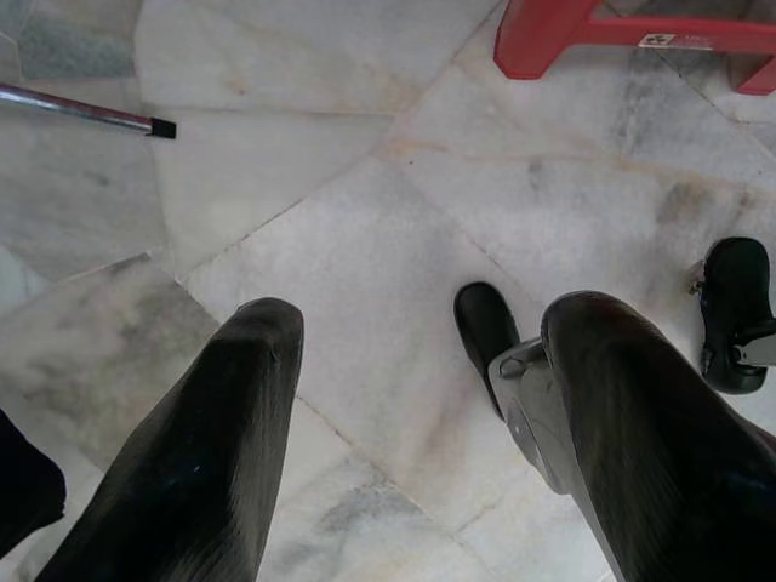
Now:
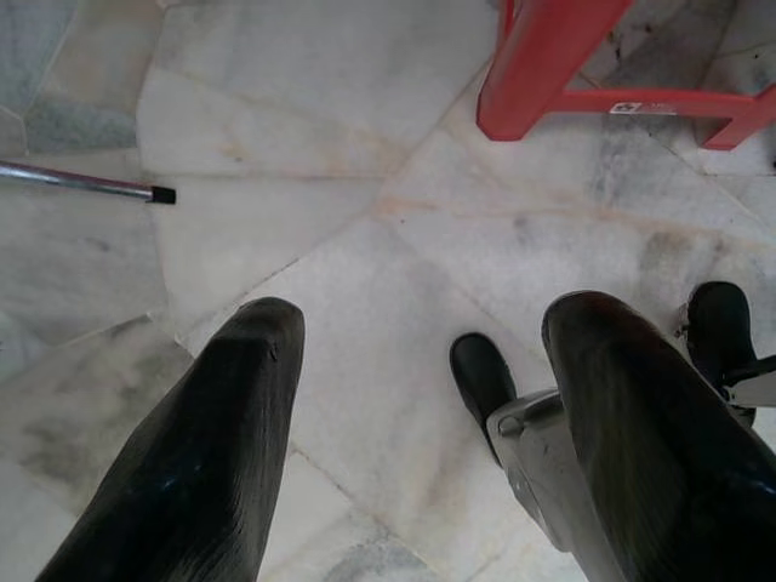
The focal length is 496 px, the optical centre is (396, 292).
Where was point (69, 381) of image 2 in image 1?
[70, 317]
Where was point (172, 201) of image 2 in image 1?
[172, 136]
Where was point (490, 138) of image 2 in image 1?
[507, 76]
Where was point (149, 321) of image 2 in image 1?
[149, 260]
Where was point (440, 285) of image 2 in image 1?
[448, 231]
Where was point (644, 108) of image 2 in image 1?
[677, 41]
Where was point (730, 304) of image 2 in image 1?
[750, 262]
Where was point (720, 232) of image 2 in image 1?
[747, 185]
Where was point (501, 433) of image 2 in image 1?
[502, 375]
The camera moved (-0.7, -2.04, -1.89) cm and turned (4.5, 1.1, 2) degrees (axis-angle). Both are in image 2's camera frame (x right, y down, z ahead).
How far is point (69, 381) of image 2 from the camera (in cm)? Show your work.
Same point in image 1: (70, 317)
Lens distortion: small
Corrected for the turn = (70, 317) rotated by (-4.5, -1.1, -2) degrees = (55, 369)
Disparity in x = 55 - 69 = -14 px
Pixels from centre = 55 - 396 = -341 px
Depth = (focal length * move right - pixels from centre * move ahead) / disparity = (496 * (-0.7) - (-341) * (-1.89)) / (-14) = (-347.2 - 644.49) / (-14) = -991.69 / (-14) = 70.8 cm
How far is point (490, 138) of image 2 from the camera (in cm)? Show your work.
Same point in image 1: (507, 76)
Lens distortion: small
Corrected for the turn = (507, 76) rotated by (-4.5, -1.1, -2) degrees = (487, 118)
Disparity in y = 118 - 138 = -20 px
Pixels from centre = 118 - 292 = -174 px
Depth = (focal length * move down - pixels from centre * move ahead) / disparity = (496 * (-2.04) - (-174) * (-1.89)) / (-20) = (-1011.84 - 328.86) / (-20) = -1340.7 / (-20) = 67.0 cm
